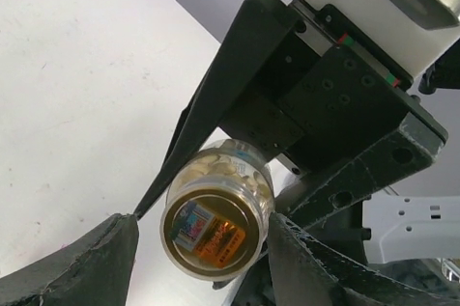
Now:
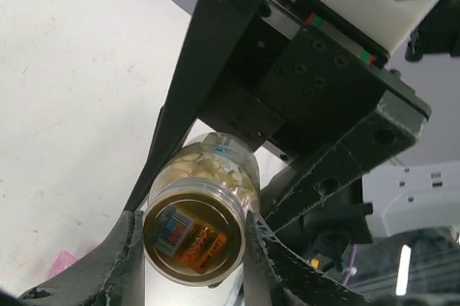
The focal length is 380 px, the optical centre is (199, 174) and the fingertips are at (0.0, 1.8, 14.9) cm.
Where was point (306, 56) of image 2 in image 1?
[335, 73]
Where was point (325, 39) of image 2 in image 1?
[355, 58]
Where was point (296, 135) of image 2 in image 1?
[312, 149]
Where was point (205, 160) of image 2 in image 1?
[221, 164]
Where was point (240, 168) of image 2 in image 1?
[257, 174]
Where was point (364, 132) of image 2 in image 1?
[384, 150]
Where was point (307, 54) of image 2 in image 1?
[336, 71]
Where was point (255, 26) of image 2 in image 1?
[288, 41]
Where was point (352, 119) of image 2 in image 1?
[372, 136]
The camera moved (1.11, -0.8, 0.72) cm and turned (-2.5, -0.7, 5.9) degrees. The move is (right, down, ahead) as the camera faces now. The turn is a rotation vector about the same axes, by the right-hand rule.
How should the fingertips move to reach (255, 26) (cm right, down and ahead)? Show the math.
Same point in image 1: (288, 41)
Lens distortion: small
With the camera's turn undone = (288, 41) rotated by (2.5, 0.7, -5.9) degrees = (279, 13)
Parallax in x = 279 - 255 = 24 px
Pixels from centre = 279 - 199 = 80 px
Depth = (focal length * move right - pixels from centre * move ahead) / parallax = (380 * 1.11 - 80 * 0.72) / 24 = (421.8 - 57.6) / 24 = 364.2 / 24 = 15.2 cm
Right of the camera = (x - centre x) * depth / focal length = (255 - 199) * 15.2 / 380 = 2.2 cm
Down from the camera = (y - centre y) * depth / focal length = (26 - 174) * 15.2 / 380 = -5.9 cm
From the fingertips = (right, down, depth) - fingertips = (2.2, -5.9, 15.2) - (0.0, 1.8, 14.9) = (2.2, -7.7, 0.3) cm
Between the fingers? no
